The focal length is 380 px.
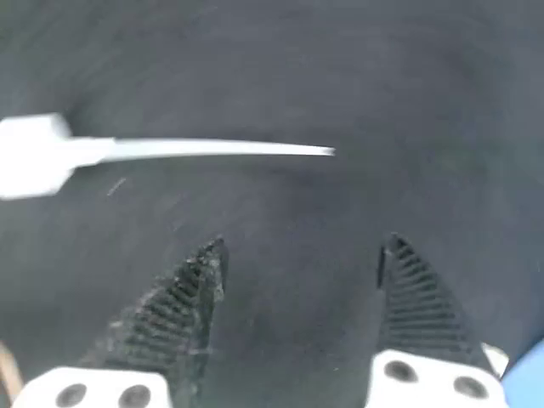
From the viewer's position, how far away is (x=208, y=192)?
0.169 meters

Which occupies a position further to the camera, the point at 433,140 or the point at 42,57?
the point at 433,140

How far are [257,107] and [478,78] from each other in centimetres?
10.8

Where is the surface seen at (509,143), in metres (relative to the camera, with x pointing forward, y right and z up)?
(0.201, 0.125, 0.029)

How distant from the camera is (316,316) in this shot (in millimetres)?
206

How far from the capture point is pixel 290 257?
19.0 cm

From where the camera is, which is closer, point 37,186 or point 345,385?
point 37,186

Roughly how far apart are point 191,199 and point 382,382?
0.114m

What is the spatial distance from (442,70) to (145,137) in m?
0.135

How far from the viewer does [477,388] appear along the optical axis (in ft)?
0.244

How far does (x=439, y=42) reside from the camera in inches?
6.81

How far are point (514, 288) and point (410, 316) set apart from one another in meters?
0.187

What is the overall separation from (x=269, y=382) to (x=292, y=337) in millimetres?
30

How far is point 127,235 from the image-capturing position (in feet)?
0.545

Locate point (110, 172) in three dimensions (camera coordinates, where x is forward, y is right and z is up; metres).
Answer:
(0.156, -0.063, 0.011)

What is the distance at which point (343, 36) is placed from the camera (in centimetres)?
16.2

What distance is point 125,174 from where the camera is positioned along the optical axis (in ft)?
0.517

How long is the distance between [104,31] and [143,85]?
2.2 cm

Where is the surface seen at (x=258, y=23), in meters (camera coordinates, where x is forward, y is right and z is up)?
(0.151, -0.003, 0.069)

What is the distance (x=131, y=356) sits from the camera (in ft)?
0.277

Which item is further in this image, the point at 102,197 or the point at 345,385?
the point at 345,385
